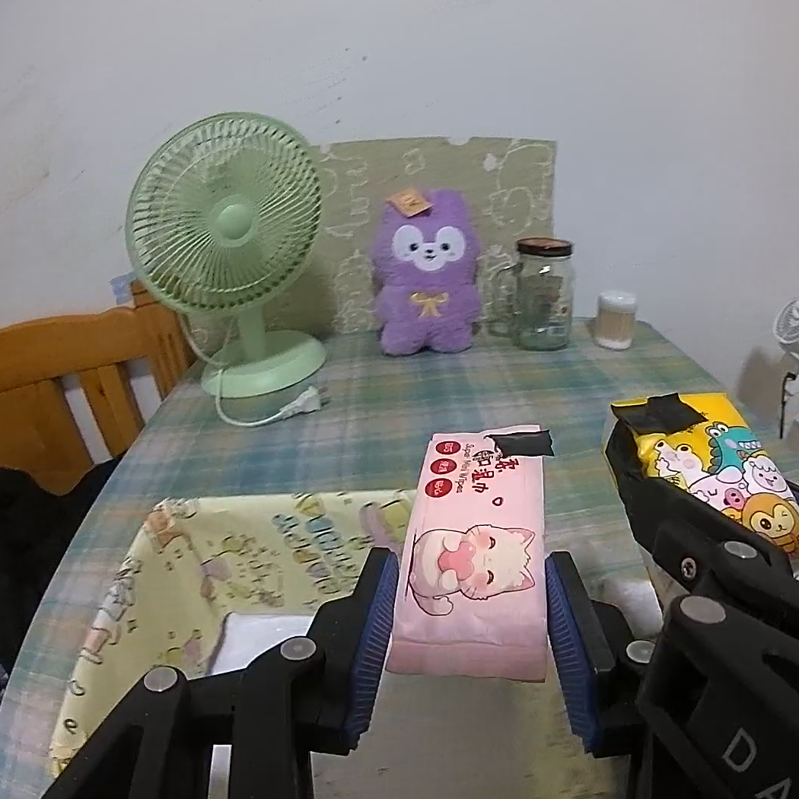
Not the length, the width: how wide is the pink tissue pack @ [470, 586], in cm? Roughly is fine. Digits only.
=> 4
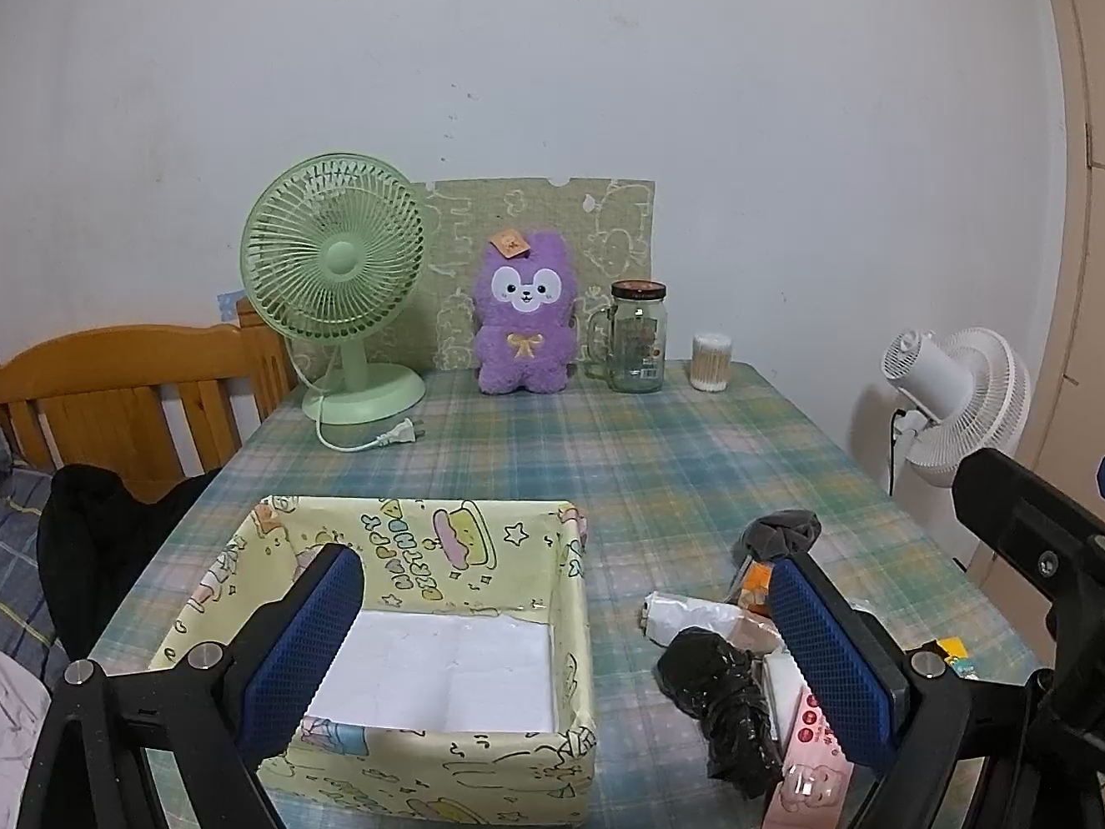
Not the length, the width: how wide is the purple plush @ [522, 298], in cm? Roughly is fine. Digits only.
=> 13
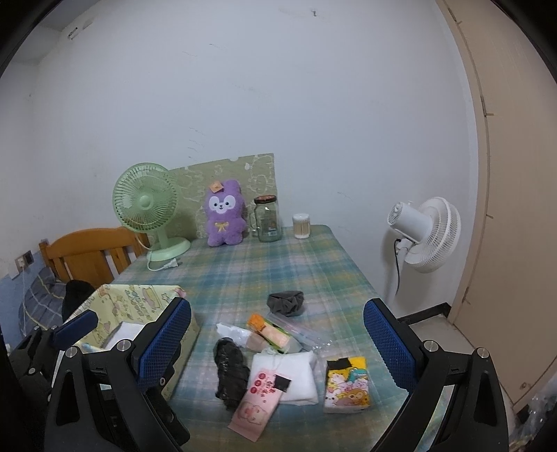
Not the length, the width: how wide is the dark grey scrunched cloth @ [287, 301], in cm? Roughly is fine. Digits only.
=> 6
